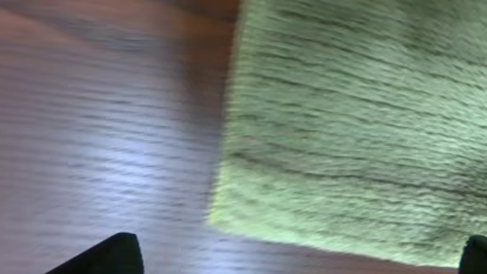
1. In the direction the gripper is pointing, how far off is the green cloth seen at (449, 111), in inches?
Approximately 2.8 inches
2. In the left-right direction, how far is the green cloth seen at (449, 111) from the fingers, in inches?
Right: 2.5 inches
